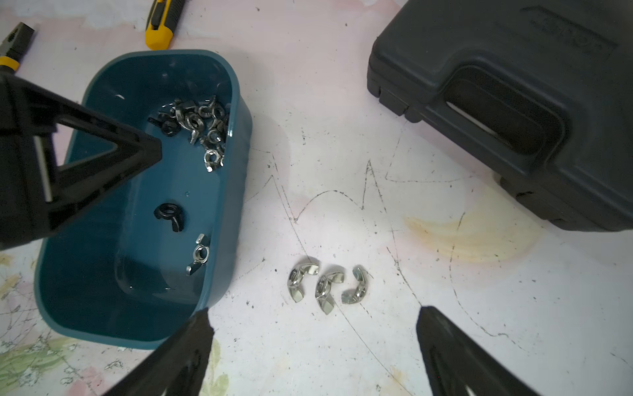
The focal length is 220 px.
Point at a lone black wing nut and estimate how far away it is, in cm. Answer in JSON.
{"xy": [169, 212], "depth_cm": 25.0}
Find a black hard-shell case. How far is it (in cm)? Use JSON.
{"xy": [496, 102], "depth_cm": 19.3}
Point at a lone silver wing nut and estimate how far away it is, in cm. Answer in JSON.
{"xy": [200, 255], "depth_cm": 24.2}
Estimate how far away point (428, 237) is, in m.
0.218
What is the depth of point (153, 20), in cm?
28.7
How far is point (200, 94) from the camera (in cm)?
26.5
